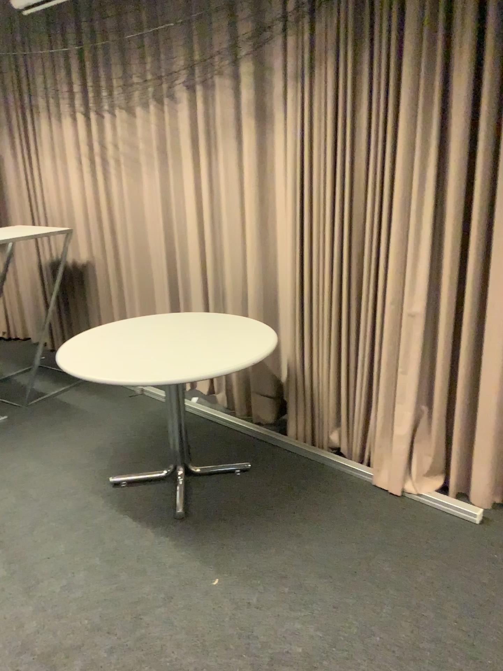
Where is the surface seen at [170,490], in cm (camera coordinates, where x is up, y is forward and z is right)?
(-77, 265, -38)

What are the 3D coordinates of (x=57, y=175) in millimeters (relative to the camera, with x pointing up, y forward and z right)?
(1116, 4082, -1412)

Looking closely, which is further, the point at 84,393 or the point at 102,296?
the point at 102,296

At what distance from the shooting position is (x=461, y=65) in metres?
2.09

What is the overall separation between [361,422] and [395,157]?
4.10 ft

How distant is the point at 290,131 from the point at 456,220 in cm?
90

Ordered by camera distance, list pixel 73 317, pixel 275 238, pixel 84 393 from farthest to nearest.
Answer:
pixel 73 317, pixel 84 393, pixel 275 238

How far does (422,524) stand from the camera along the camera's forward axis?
2359 millimetres

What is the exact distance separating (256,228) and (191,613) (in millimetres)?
1852

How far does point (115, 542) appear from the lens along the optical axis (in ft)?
7.58

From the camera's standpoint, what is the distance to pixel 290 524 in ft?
7.84

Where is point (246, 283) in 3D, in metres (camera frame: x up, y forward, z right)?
(0.25, 3.09, -0.02)

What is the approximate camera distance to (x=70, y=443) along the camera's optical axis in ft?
10.3

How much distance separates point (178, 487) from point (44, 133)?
2.92 metres

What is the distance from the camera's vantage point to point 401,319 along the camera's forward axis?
245 cm

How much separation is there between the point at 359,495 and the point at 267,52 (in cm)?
213

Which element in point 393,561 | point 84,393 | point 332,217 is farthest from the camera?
point 84,393

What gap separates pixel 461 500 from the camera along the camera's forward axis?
2.52 m

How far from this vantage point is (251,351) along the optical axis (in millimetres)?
2367

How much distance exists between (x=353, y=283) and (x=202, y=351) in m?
0.78

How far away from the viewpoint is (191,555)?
87.3 inches

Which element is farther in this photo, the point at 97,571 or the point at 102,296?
the point at 102,296

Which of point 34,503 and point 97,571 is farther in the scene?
point 34,503
